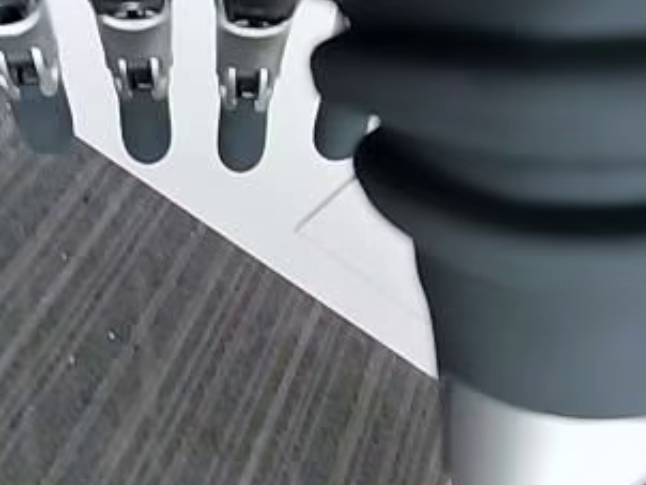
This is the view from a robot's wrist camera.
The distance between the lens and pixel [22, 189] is 0.763m.
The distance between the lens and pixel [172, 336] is 0.775m.
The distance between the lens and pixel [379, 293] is 0.869m.
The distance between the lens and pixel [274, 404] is 0.803m.
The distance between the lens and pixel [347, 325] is 0.918m.
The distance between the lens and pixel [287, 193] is 0.793m.
